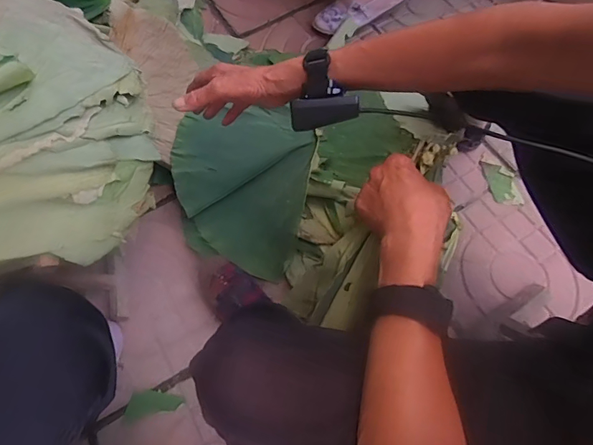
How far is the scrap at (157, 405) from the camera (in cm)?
72.6
